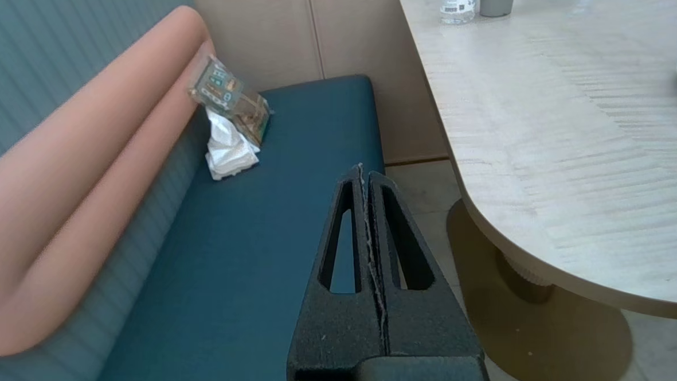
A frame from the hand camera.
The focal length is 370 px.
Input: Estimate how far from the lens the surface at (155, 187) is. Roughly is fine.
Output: Roughly 37 inches.
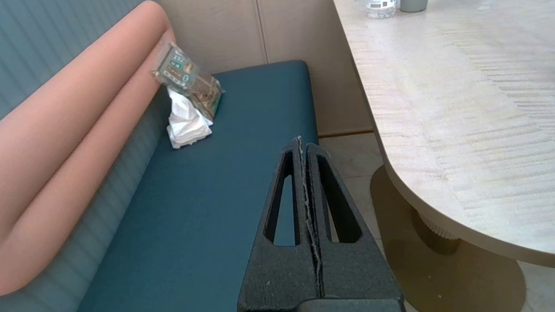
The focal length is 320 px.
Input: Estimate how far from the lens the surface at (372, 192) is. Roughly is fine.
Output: Roughly 54 inches.
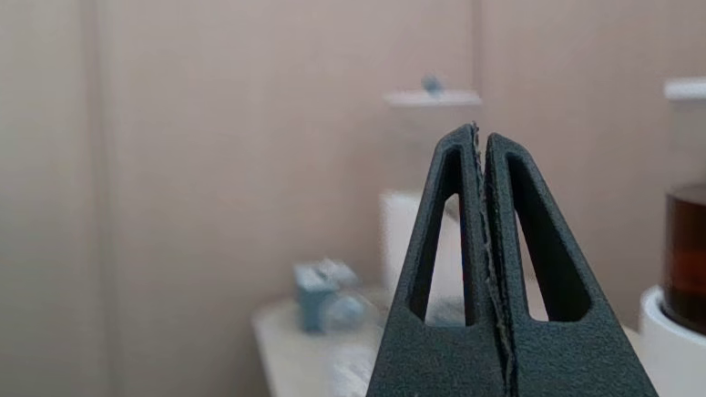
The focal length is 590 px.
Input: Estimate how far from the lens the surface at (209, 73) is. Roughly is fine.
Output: Roughly 54 inches.
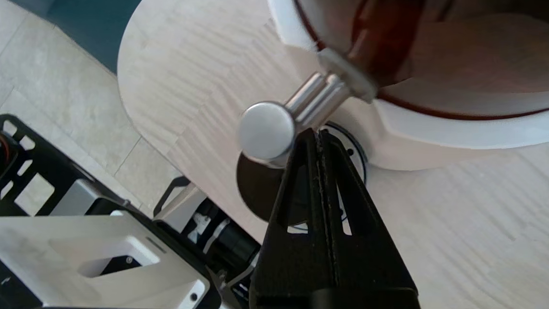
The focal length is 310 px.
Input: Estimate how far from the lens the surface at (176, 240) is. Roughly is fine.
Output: Roughly 22 inches.
